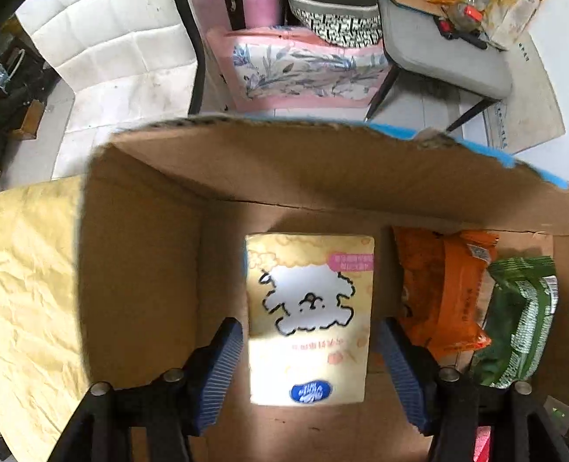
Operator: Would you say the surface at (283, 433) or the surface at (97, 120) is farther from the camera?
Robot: It would be the surface at (97, 120).
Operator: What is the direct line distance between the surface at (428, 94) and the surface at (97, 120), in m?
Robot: 1.113 m or so.
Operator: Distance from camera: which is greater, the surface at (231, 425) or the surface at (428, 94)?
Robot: The surface at (428, 94) is further away.
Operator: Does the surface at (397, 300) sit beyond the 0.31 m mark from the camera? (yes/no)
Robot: no
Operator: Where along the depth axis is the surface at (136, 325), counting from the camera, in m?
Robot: I'd say 0.098 m.
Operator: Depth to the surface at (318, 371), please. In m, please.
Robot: It's roughly 0.118 m from the lens.
